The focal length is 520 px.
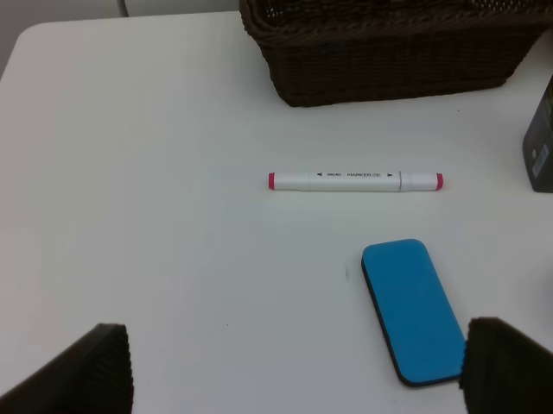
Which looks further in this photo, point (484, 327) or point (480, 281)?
point (480, 281)

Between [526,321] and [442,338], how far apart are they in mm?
69

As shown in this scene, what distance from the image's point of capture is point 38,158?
0.492 metres

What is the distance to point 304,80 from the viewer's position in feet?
1.592

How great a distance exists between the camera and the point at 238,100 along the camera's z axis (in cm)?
53.7

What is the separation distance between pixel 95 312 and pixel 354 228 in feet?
0.694

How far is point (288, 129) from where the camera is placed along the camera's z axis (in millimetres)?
508

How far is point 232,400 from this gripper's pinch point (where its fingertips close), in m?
0.246

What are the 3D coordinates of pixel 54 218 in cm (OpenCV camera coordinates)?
(-19.1, 0.7, 44.7)

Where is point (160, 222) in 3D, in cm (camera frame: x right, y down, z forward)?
(-10.2, 1.1, 44.1)

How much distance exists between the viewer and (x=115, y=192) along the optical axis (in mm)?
463

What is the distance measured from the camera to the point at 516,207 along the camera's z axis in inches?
17.39

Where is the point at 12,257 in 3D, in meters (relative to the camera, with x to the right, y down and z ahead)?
(-0.214, 0.038, 0.423)

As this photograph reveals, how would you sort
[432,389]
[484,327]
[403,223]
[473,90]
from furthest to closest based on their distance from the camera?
[473,90]
[403,223]
[432,389]
[484,327]

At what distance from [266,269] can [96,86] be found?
293mm

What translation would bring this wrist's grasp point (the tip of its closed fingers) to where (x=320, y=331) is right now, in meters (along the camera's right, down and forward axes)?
(0.025, 0.057, 0.252)

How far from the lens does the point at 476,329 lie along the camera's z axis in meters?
0.114

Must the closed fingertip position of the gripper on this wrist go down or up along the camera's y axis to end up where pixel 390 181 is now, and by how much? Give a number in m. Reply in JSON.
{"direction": "up", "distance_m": 0.055}

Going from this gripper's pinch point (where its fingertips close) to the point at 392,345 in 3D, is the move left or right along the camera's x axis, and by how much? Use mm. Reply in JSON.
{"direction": "right", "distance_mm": 72}

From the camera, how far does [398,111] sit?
52.0 centimetres

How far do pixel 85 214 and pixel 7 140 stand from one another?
5.26 inches

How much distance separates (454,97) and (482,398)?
464 mm

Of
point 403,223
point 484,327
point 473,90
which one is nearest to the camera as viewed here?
point 484,327

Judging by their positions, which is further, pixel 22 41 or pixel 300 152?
pixel 22 41

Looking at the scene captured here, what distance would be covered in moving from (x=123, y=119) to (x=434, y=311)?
1.134 feet

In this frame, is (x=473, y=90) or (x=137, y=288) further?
(x=473, y=90)

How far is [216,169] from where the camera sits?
1.568 ft
